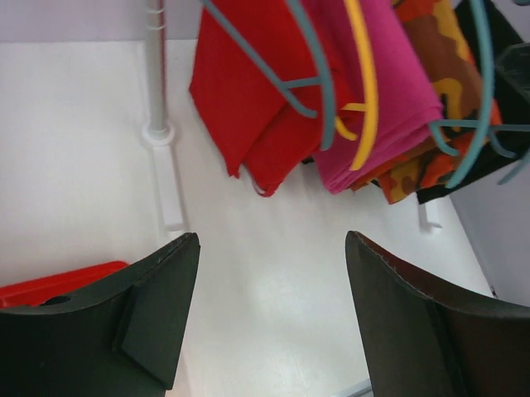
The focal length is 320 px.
> Tell me the gap between the fingertips and the cloth at (409, 103).
I'd put it at 283 mm.
